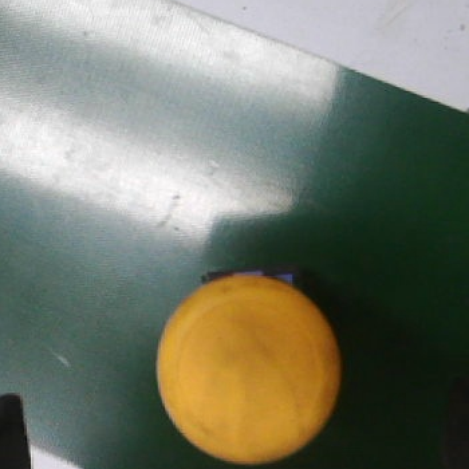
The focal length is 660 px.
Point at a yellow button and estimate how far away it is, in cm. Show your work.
Pixel: (248, 355)
Opposite edges: (248, 275), (248, 462)
Apparent span = 462 - 275 = 187 px
Real span ≈ 4.0 cm
Distance from the camera = focal length × real span / apparent span = 660 × 4.0 / 187 = 14.1 cm
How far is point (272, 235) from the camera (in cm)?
20.8
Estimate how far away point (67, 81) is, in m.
0.21
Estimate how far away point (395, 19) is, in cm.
27.2
